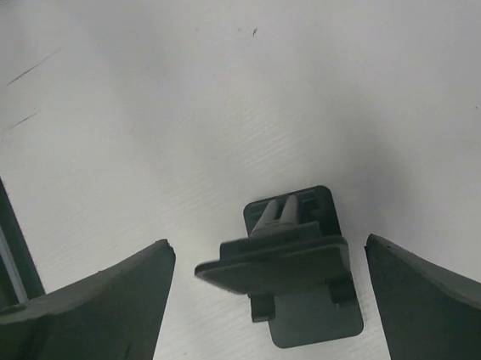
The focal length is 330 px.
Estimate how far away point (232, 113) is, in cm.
27.1
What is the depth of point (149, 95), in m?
0.285
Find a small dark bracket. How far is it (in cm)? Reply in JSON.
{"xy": [308, 309], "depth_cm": 24.7}
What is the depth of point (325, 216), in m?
0.241
